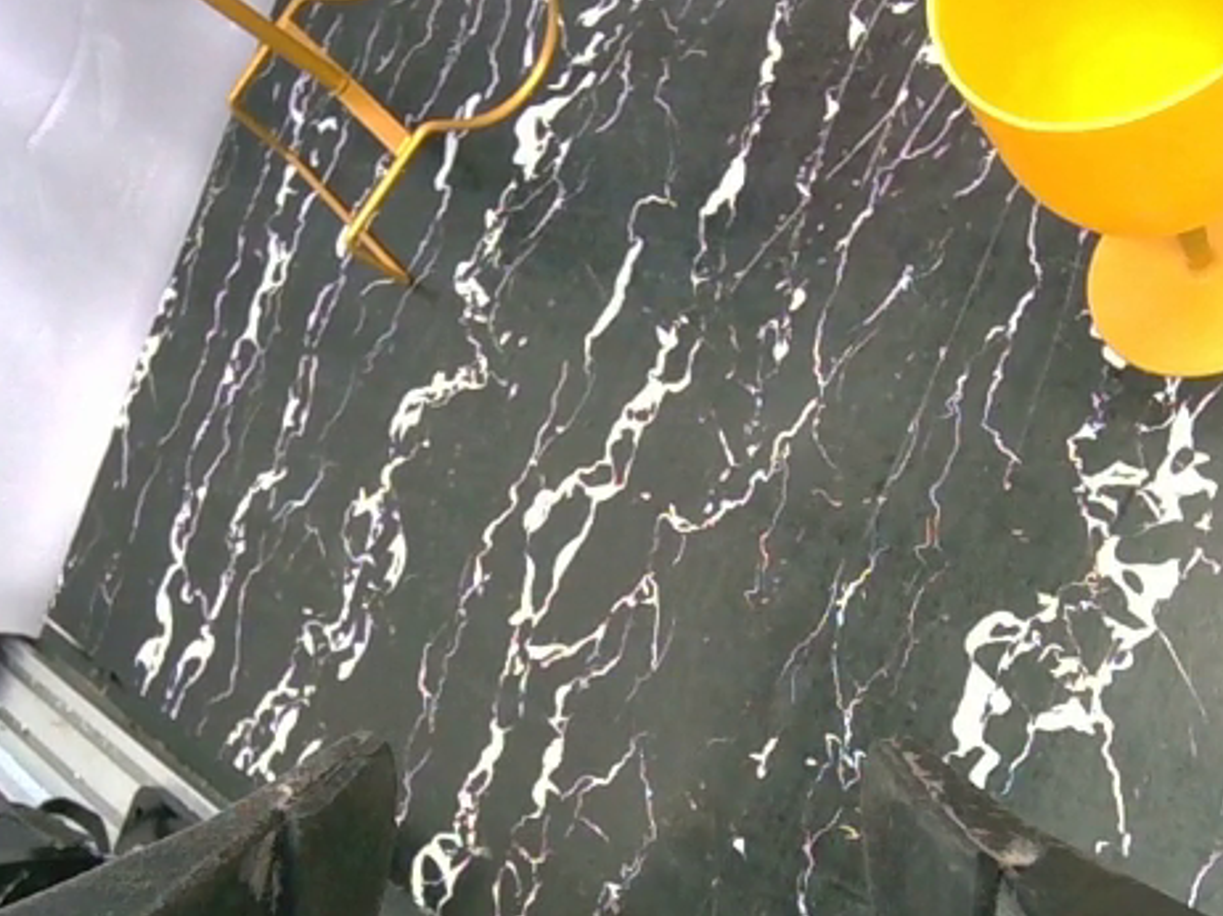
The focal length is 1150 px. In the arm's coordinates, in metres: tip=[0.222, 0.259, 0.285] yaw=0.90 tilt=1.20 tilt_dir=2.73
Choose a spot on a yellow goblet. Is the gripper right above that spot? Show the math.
Yellow goblet: pixel (1105, 51)
Spot straight below the gripper: (1106, 847)
Error right in the image: about 0.045 m
Error up in the image: about 0.204 m
Image right, in the arm's axes = (cos(yaw), sin(yaw)) = (cos(0.90), sin(0.90)) = (0.622, 0.783)
Image up, in the arm's axes = (-sin(yaw), cos(yaw)) = (-0.783, 0.622)
Move = error right * image right + error up * image up = 0.045 * (0.622, 0.783) + 0.204 * (-0.783, 0.622) = (-0.132, 0.162) m
New position = tip + move = (0.222, 0.259) + (-0.132, 0.162) = (0.090, 0.421) m
Length of the move = sqrt((-0.132)^2 + 0.162^2) = 0.209 m
Lined up (within 0.02 m)? 0.209 >= 0.02, so no
